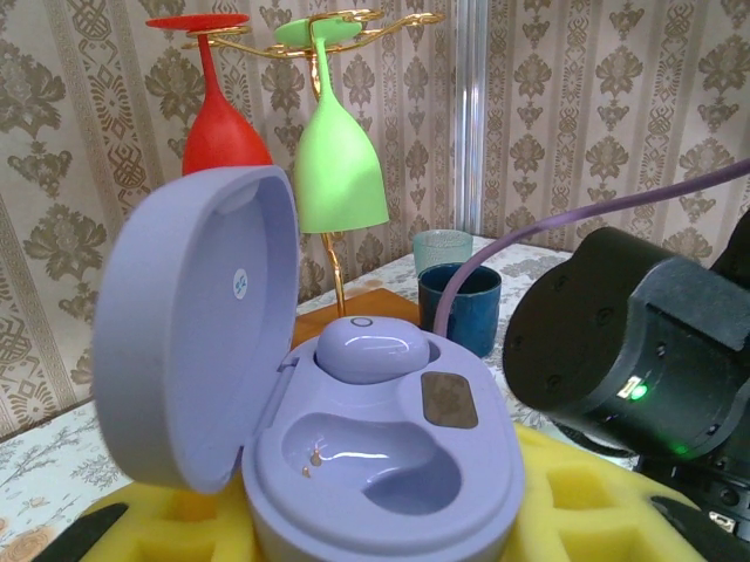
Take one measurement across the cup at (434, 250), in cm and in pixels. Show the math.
Physical size ≈ 7.1 cm
Endpoints: (414, 254), (471, 244)
Size in pixels = sqrt((471 - 414)^2 + (254 - 244)^2) = 58 px
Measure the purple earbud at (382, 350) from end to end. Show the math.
Physical size ≈ 2.1 cm
Endpoints: (316, 350), (429, 350)
Size in pixels = 429 - 316 = 113 px
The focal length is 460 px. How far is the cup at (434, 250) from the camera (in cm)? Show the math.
Depth = focal length * physical size / size in pixels = 460 * 7.1 / 58 = 56.3 cm
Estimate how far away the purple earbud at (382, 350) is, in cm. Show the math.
Depth = focal length * physical size / size in pixels = 460 * 2.1 / 113 = 8.5 cm
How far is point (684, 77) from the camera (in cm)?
66.2
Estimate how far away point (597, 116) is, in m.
0.76
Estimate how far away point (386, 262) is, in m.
0.82
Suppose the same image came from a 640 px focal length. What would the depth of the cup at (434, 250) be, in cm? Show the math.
Depth = focal length * physical size / size in pixels = 640 * 7.1 / 58 = 78.3 cm
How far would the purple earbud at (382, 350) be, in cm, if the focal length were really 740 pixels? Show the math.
Depth = focal length * physical size / size in pixels = 740 * 2.1 / 113 = 13.8 cm
